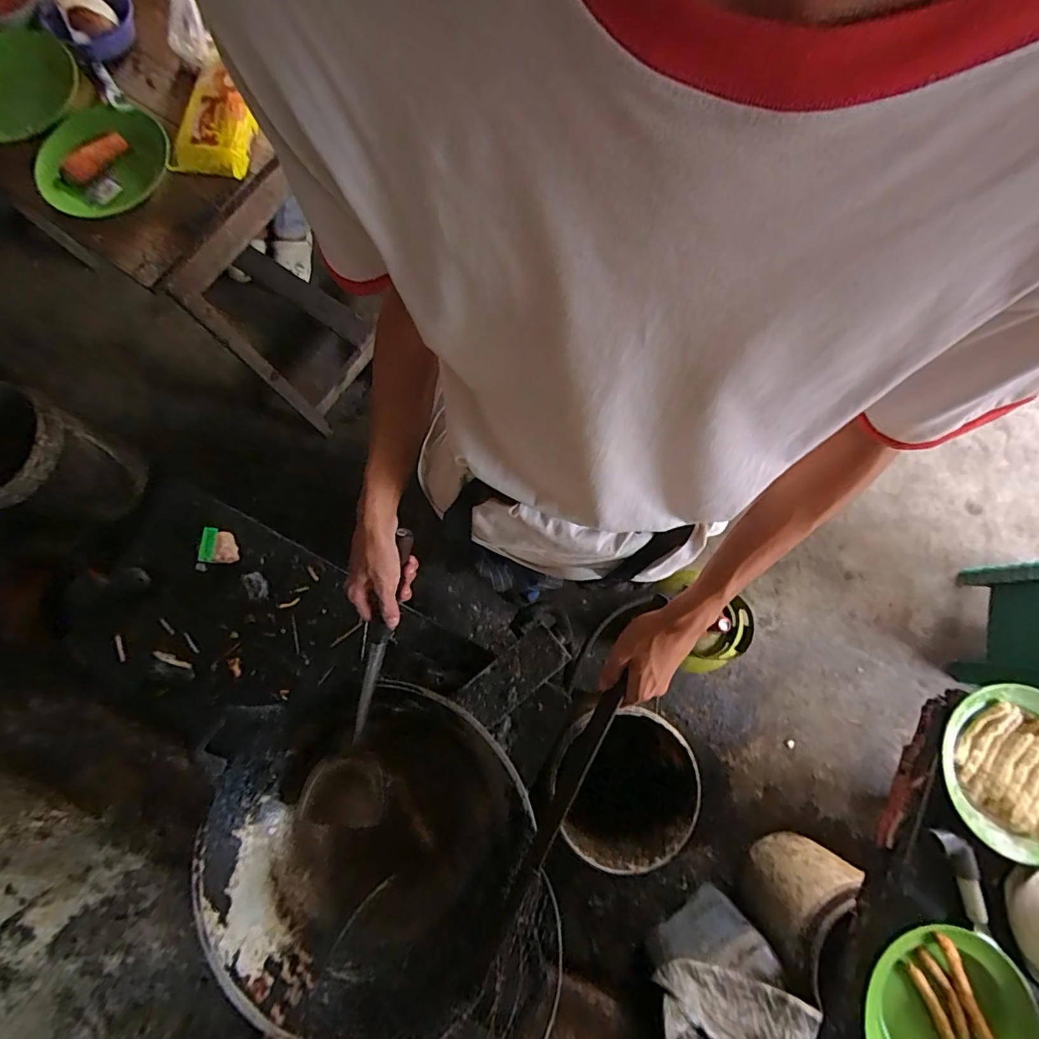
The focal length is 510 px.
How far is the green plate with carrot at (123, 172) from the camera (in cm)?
83.4
